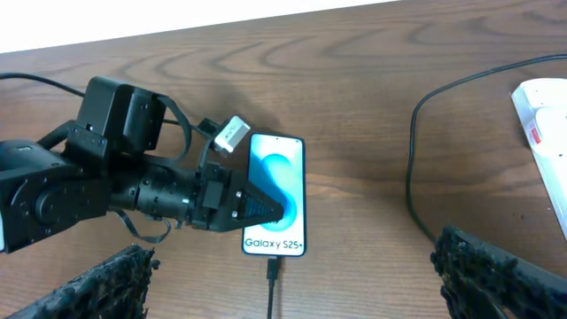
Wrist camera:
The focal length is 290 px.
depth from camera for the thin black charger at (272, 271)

~338 mm

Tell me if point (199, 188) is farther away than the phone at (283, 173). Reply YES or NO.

NO

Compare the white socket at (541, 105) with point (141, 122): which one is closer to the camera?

point (141, 122)

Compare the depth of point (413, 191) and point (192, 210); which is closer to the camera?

point (192, 210)

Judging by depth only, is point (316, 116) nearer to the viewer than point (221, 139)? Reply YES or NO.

NO

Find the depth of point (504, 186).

~335 mm

